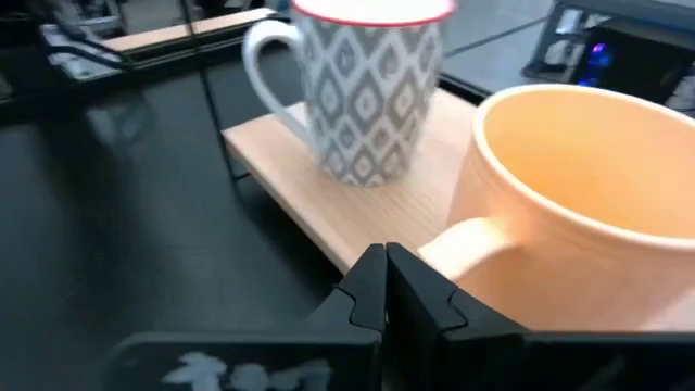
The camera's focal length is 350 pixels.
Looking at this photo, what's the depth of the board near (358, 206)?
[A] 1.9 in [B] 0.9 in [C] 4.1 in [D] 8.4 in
D
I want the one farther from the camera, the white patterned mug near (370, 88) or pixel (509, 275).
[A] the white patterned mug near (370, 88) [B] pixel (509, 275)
A
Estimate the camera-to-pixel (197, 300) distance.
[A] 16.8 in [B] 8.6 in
B
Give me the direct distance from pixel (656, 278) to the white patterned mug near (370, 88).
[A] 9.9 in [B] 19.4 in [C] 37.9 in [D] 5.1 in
D
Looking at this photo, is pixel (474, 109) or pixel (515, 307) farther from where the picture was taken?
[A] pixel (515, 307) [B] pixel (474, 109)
B
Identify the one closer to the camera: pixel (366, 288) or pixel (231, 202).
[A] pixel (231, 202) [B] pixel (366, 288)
B
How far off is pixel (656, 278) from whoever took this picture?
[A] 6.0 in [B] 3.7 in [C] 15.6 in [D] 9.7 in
B
